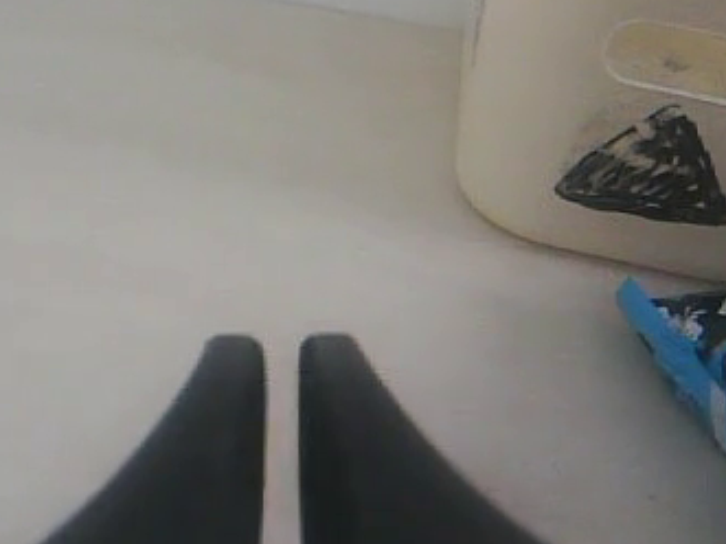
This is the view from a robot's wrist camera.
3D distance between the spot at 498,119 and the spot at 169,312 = 16.4 centimetres
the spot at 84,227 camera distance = 44.0 centimetres
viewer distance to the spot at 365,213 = 48.5 centimetres
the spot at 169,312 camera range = 40.7 centimetres
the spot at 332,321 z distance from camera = 42.0 centimetres
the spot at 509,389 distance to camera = 40.7 centimetres
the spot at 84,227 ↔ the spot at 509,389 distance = 18.2 centimetres
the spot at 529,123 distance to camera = 45.0 centimetres
